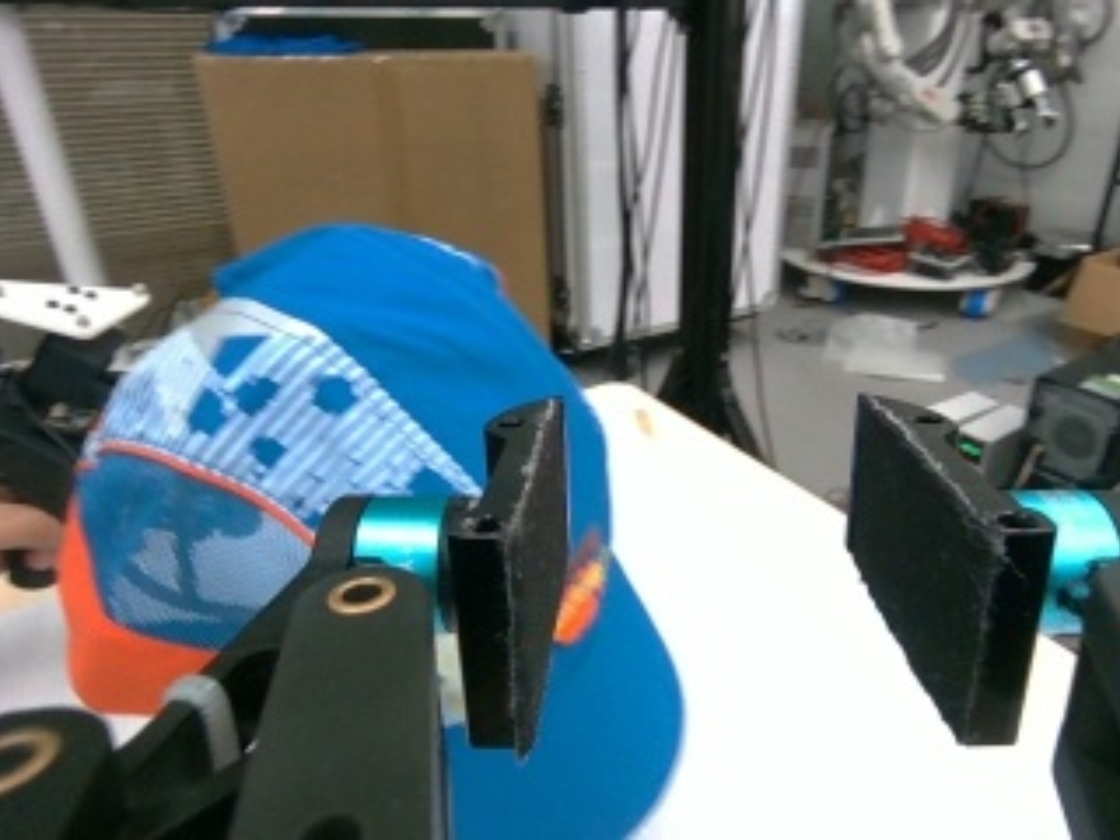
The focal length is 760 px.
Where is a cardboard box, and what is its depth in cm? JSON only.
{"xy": [383, 138], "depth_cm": 167.8}
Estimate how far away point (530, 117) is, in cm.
183.7
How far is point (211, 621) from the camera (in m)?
0.200
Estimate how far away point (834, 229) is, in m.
2.950
